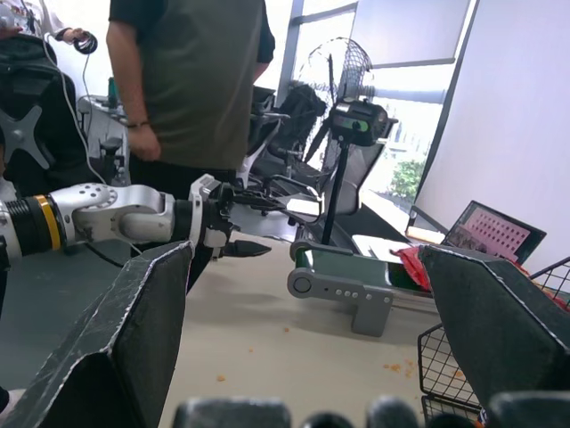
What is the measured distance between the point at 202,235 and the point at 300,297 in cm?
15.3

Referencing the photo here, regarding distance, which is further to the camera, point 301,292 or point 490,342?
point 301,292

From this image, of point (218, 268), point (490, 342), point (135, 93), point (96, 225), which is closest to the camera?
point (490, 342)

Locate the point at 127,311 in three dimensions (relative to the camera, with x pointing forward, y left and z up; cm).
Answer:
(6.3, 2.7, -1.8)

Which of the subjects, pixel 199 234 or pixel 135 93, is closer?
pixel 199 234

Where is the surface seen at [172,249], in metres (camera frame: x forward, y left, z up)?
(0.092, 0.028, -0.009)

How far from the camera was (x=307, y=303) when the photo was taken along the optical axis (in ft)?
1.621

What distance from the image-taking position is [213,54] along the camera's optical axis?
3.032 ft

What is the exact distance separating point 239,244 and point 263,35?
0.736m

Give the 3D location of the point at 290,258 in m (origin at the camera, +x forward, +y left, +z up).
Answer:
(0.620, -0.018, -0.077)

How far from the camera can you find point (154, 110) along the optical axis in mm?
921

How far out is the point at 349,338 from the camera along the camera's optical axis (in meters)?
0.441

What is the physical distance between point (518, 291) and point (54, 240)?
15.92 inches

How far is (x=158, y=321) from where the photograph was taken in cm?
7.3

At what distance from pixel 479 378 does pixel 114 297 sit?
3.06 inches

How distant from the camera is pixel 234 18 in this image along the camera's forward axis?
93.1 cm

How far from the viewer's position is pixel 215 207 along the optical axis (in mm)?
455

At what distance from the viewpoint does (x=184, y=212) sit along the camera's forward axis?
430 mm

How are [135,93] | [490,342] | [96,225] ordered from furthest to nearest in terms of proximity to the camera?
[135,93] → [96,225] → [490,342]

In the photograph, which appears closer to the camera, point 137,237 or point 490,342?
point 490,342

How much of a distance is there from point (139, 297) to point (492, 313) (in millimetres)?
71

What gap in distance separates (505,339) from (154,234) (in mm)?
394

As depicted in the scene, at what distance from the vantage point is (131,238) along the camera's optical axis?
408mm
